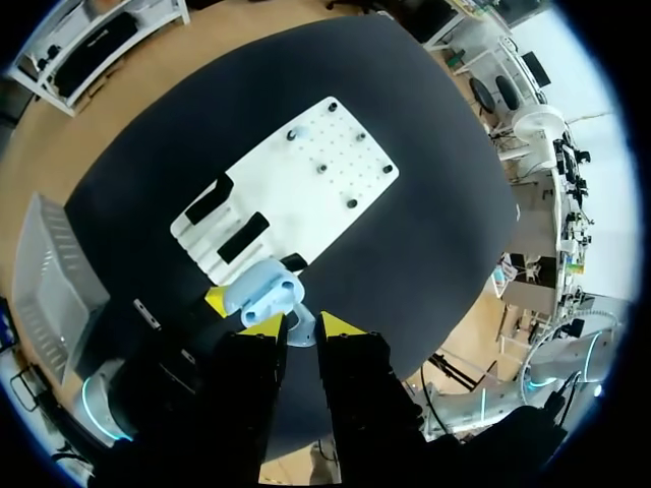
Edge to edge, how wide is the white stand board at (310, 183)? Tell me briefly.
15.9 cm

